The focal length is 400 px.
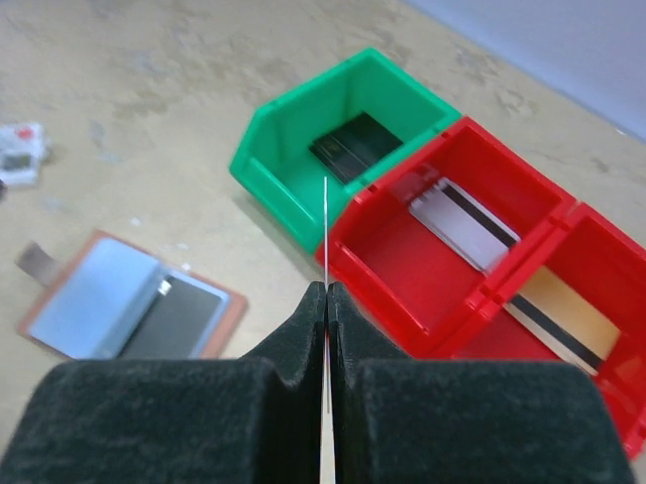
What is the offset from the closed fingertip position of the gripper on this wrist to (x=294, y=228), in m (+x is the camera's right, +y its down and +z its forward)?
(-0.029, -0.032, 0.192)

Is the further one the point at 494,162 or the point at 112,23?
the point at 112,23

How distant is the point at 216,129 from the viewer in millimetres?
431

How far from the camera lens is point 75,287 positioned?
13.12 inches

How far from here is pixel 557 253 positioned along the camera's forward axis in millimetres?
347

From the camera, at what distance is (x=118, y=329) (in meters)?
0.32

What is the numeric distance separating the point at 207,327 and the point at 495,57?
0.49 meters

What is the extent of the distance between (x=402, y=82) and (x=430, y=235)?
0.15 metres

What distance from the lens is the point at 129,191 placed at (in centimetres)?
38.7

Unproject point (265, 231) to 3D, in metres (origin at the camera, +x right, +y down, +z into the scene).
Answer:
(-0.060, -0.015, 0.375)

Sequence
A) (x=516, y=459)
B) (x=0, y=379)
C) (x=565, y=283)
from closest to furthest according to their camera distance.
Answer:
(x=516, y=459) < (x=0, y=379) < (x=565, y=283)

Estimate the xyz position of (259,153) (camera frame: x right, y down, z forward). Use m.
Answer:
(-0.065, -0.087, 0.370)

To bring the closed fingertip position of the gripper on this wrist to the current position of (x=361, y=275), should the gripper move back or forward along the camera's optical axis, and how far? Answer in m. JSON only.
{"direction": "forward", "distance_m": 0.166}

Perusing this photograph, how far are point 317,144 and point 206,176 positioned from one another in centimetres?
11.8

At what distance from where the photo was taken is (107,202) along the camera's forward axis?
0.38 metres

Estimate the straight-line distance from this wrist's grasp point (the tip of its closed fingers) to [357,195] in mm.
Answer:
164

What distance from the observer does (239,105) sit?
449mm

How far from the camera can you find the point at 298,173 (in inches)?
15.91

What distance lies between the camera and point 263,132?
35.5 cm

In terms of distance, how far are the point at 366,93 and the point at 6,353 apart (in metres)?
0.40

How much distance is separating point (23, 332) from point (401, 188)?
33.2 cm

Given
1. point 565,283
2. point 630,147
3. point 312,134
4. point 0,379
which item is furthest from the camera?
point 630,147

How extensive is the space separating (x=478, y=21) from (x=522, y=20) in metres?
0.06

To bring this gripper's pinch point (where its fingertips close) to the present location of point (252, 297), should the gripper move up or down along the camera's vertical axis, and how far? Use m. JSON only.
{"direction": "down", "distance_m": 0.028}

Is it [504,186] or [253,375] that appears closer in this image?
[253,375]

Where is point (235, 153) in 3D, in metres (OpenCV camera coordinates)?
(-0.086, -0.085, 0.361)

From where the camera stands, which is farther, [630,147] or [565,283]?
[630,147]
